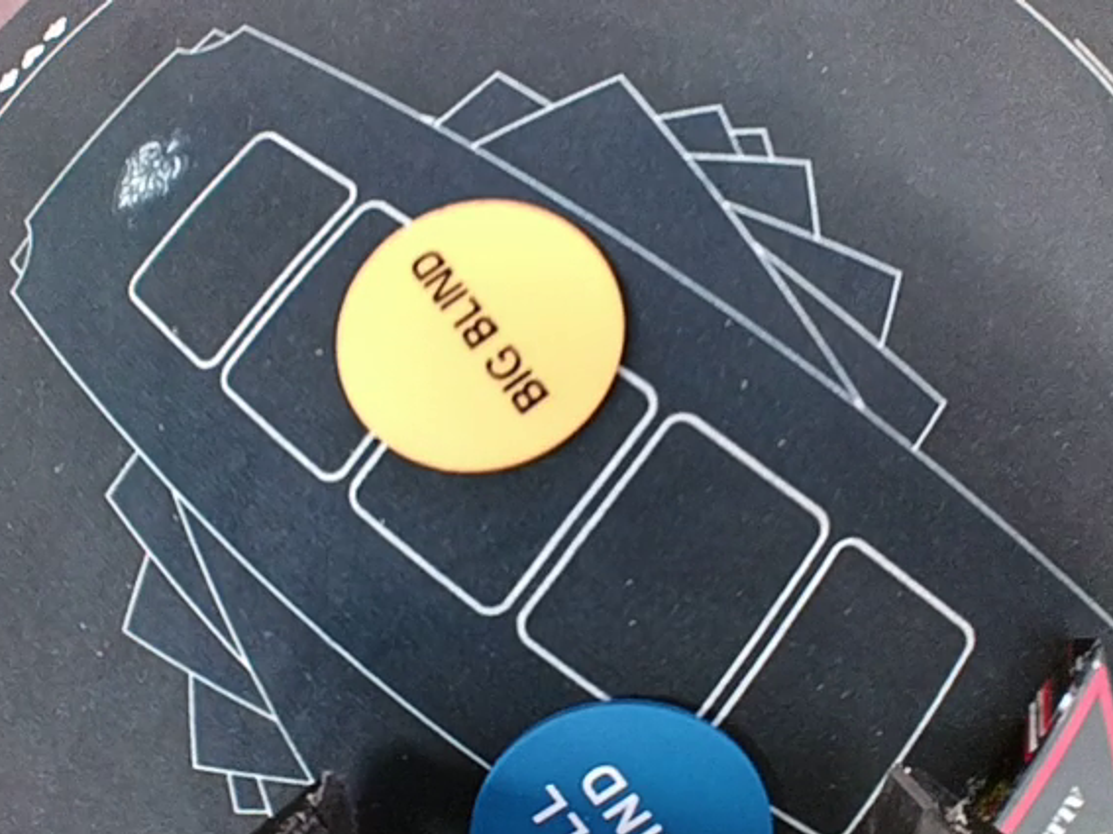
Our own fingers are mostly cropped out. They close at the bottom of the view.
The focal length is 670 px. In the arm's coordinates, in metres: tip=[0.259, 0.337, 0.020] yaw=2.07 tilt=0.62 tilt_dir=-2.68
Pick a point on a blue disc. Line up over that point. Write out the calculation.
Blue disc: pixel (625, 825)
Spot straight below the gripper: (621, 817)
Error right in the picture ~ 0.000 m
Error up in the picture ~ -0.001 m
Picture right, in the arm's axes = (cos(yaw), sin(yaw)) = (cos(2.07), sin(2.07)) = (-0.479, 0.878)
Picture up, in the arm's axes = (-sin(yaw), cos(yaw)) = (-0.878, -0.479)
Move = error right * picture right + error up * picture up = 0.000 * (-0.479, 0.878) + (-0.001) * (-0.878, -0.479) = (0.001, 0.000) m
Goal = tip + move = (0.259, 0.337) + (0.001, 0.000) = (0.260, 0.337) m
Distance to move = sqrt(0.001**2 + 0.000**2) = 0.001 m
Lined up already (within 0.02 m)? 0.001 < 0.02, so yes
